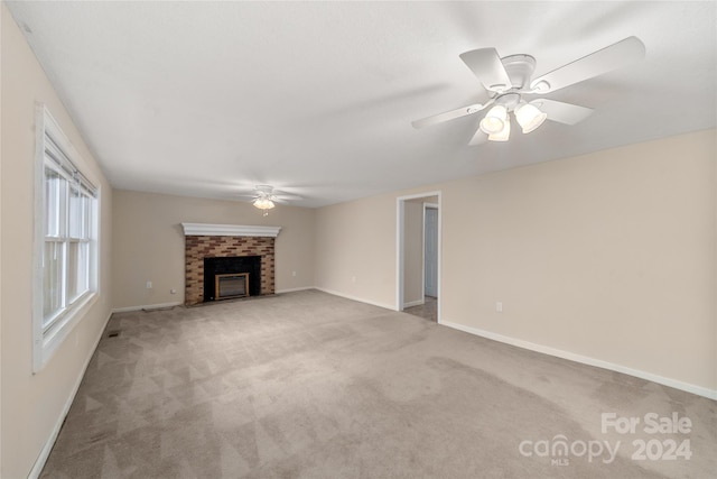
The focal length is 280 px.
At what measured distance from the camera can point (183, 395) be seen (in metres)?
2.27

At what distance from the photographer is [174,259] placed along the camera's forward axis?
18.0 feet

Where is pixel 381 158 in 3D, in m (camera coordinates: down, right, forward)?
(-0.91, 0.26, 3.14)

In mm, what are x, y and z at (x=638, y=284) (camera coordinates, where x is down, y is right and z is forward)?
(423, 2636, 2633)

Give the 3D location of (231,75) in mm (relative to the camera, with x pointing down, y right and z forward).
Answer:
(-930, -723, 1587)

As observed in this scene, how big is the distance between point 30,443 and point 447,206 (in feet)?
14.5

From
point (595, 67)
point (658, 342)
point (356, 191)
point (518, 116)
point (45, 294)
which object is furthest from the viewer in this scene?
point (356, 191)

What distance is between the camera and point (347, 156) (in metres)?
3.06

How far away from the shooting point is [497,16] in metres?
1.16

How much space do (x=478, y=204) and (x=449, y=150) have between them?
52.0 inches

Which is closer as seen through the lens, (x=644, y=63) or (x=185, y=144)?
(x=644, y=63)

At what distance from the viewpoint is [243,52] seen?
54.6 inches

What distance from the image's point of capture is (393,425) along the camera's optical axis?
192cm

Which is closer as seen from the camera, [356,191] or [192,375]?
[192,375]

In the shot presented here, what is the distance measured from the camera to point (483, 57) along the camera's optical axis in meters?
1.13

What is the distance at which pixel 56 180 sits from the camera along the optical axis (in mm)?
2119

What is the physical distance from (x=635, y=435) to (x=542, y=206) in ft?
7.27

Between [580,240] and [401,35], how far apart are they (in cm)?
292

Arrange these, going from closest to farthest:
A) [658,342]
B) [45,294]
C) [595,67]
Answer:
[595,67] → [45,294] → [658,342]

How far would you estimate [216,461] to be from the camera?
5.26 feet

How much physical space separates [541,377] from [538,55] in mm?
2655

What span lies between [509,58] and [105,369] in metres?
4.07
